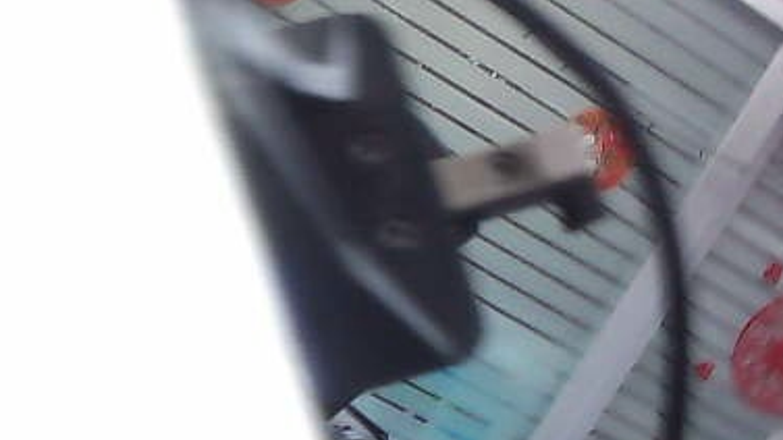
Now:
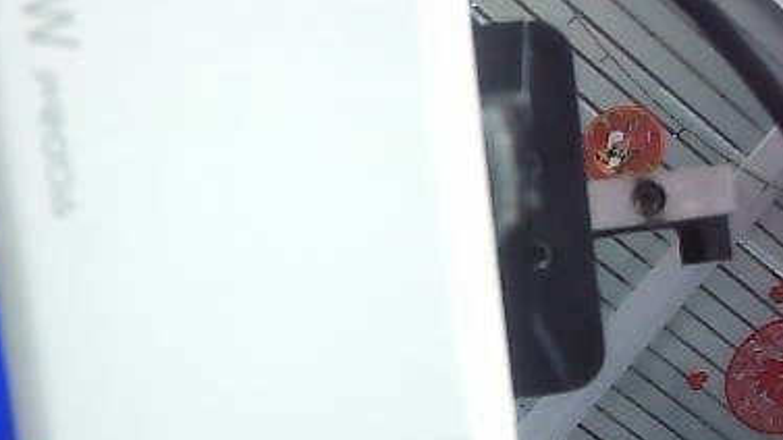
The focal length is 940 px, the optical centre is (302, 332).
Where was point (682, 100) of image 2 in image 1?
[647, 96]
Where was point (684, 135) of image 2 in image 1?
[656, 131]
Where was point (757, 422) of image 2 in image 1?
[770, 405]
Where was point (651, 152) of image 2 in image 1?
[623, 151]
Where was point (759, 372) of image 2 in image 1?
[765, 355]
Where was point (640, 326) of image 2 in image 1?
[639, 325]
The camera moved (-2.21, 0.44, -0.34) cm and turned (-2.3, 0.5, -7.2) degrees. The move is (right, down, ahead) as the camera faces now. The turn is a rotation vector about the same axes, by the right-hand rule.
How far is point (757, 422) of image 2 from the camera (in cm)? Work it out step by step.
Same point in image 1: (770, 405)
Lens distortion: small
Without the rotation = (770, 405) rotated by (2.3, -0.5, 7.2) degrees = (748, 424)
Disparity in x = 748 - 757 = -9 px, too small to triangulate
Depth by eye ~ 189.8 cm
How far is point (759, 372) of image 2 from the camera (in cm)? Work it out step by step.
Same point in image 1: (765, 355)
Lens distortion: small
Without the rotation = (765, 355) rotated by (2.3, -0.5, 7.2) degrees = (750, 374)
Disparity in x = 750 - 759 = -9 px, too small to triangulate
Depth by eye ~ 186.2 cm
